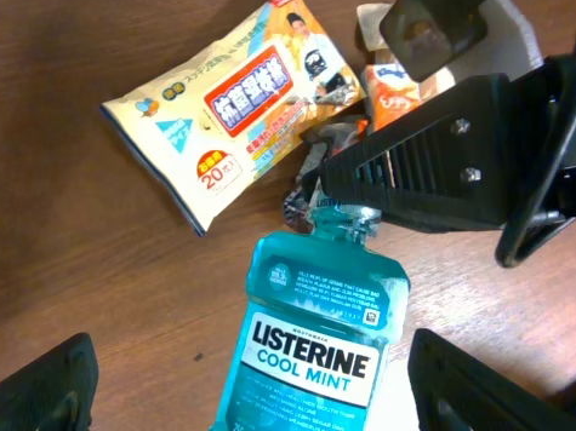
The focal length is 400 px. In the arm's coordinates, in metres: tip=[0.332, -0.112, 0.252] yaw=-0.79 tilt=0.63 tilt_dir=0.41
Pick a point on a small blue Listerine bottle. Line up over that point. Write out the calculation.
Small blue Listerine bottle: pixel (325, 287)
Going straight down, the gripper lands at: (177, 288)
Error right in the picture ≈ 0.040 m
Error up in the picture ≈ 0.012 m
Picture right, in the arm's axes = (cos(yaw), sin(yaw)) = (cos(-0.79), sin(-0.79)) = (0.704, -0.710)
Picture up, in the arm's axes = (-sin(yaw), cos(yaw)) = (0.710, 0.704)
Move = error right × picture right + error up × picture up = 0.040 × (0.704, -0.710) + 0.012 × (0.710, 0.704) = (0.037, -0.020) m
New position = tip + move = (0.332, -0.112) + (0.037, -0.020) = (0.369, -0.132) m
Length of the move = √(0.037² + (-0.020)²) = 0.042 m
Lined up before the move (within 0.02 m)? 0.042 ≥ 0.02, so no
